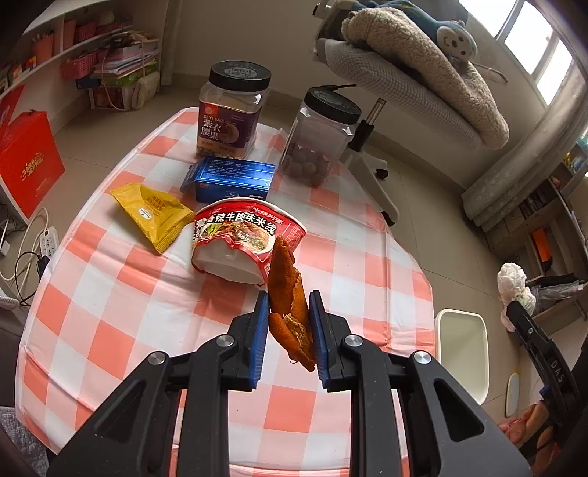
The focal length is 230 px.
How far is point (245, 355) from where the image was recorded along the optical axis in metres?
0.073

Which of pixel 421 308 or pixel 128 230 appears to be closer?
pixel 128 230

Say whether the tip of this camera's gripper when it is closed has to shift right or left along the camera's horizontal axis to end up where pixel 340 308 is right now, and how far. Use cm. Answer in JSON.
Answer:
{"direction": "right", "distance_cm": 7.1}

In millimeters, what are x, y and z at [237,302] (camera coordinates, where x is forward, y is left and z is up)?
(260, 62, -71)

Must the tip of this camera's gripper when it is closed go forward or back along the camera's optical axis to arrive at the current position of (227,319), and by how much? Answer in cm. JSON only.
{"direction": "forward", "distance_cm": 11.6}

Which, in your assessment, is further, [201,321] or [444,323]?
[444,323]

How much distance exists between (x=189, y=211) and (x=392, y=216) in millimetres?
700

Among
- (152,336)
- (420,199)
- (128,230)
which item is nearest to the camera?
(152,336)

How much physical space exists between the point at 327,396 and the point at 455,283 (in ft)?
2.995

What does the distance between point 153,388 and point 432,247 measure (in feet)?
3.494

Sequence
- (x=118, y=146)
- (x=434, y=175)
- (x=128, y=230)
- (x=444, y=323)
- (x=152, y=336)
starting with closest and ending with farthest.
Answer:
(x=152, y=336)
(x=128, y=230)
(x=444, y=323)
(x=118, y=146)
(x=434, y=175)

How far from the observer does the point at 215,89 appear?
9.94 inches

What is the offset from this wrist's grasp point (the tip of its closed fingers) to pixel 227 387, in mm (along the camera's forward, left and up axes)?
(-66, 21, -15)

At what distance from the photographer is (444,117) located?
1.116 feet

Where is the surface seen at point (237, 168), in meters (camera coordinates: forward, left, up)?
(0.308, 0.074, 0.107)

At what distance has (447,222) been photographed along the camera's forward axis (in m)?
1.041

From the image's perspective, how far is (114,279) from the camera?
0.717 ft

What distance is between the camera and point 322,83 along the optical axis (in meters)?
0.946

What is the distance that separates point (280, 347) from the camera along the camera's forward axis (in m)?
0.247

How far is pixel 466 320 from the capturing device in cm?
37.8

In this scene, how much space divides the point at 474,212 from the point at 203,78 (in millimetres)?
1796

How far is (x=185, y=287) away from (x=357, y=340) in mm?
229

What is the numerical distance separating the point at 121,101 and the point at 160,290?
44.19 inches

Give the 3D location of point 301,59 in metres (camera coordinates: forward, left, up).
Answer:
(0.844, -0.058, 0.908)

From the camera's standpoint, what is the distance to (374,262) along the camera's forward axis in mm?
356

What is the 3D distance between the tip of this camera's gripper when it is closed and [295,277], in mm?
21
